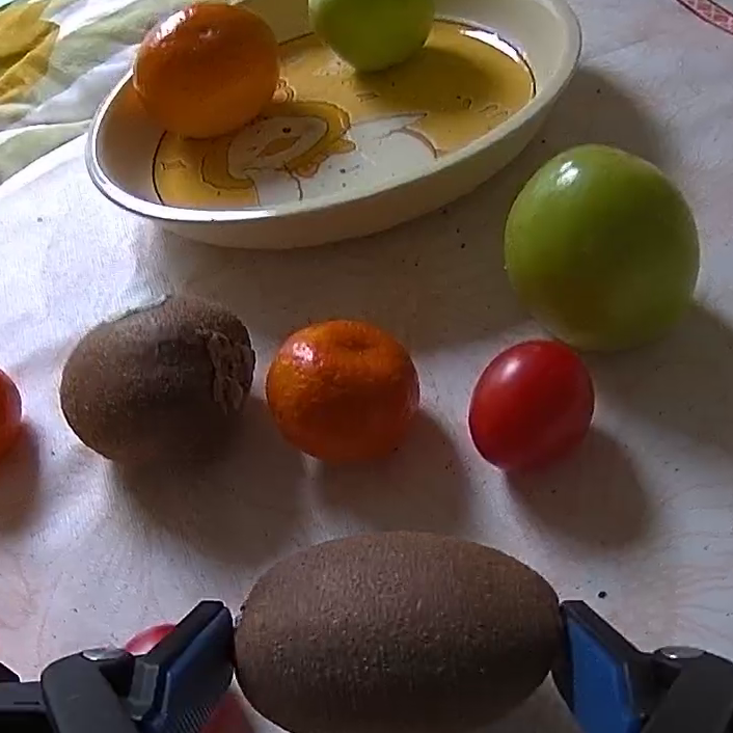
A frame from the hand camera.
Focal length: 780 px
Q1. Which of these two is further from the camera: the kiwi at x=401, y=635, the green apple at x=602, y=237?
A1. green apple

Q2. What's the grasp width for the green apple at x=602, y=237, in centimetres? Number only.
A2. 5.5

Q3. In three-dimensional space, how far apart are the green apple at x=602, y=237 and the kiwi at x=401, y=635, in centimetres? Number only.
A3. 11.8

